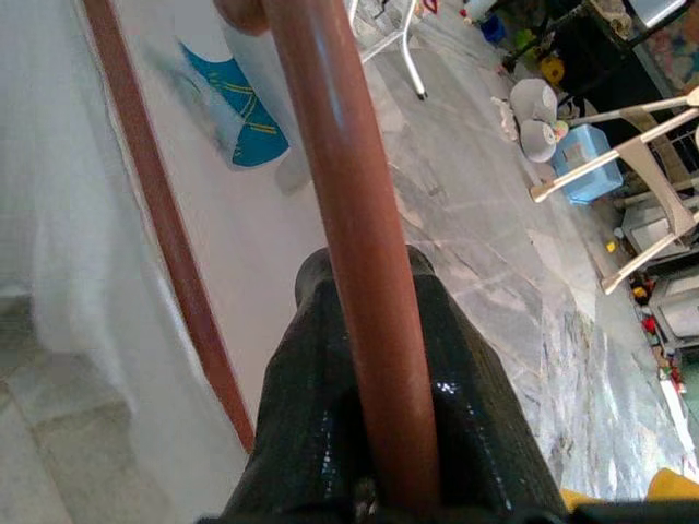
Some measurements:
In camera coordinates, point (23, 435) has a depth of 24.9 in.
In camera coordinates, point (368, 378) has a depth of 2.3 in.
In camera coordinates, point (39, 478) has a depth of 24.7 in.
